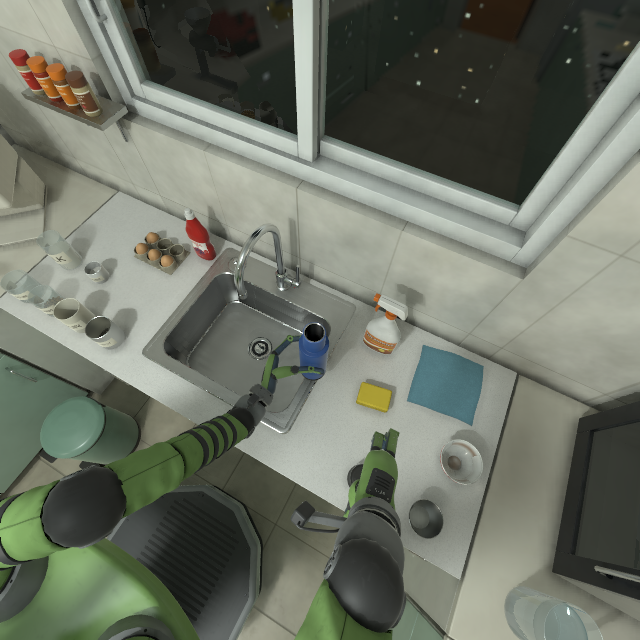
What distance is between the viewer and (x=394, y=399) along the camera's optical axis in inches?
41.26

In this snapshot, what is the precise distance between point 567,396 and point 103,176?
1856 millimetres

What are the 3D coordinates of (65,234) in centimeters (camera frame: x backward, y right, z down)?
(-130.5, -96.0, -32.2)

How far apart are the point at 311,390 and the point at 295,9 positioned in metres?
0.883

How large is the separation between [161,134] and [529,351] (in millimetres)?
1233

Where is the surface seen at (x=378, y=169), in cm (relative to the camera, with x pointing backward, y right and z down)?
(-84.8, 14.3, -36.9)

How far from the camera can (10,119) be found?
138.3 centimetres

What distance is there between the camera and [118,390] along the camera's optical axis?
6.120 feet

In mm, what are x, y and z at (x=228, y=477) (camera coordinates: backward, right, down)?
(-1685, -446, 767)

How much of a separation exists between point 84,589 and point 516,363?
122.3 centimetres

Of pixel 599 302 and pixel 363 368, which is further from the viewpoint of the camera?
pixel 363 368

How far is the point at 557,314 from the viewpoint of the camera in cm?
83.2

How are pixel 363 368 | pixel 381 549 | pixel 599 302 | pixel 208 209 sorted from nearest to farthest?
pixel 381 549 → pixel 599 302 → pixel 363 368 → pixel 208 209

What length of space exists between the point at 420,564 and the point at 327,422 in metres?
0.618

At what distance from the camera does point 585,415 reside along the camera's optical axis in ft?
3.407

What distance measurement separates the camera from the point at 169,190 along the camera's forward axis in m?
1.235

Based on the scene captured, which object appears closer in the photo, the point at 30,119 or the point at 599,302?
the point at 599,302

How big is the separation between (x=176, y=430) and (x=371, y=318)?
4.057ft

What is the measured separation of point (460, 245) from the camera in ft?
2.749

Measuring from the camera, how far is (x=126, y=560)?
0.756 meters

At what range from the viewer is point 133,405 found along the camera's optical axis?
6.008ft

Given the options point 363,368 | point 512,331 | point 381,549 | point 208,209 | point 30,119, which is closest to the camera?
point 381,549

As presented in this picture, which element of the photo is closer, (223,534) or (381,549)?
(381,549)
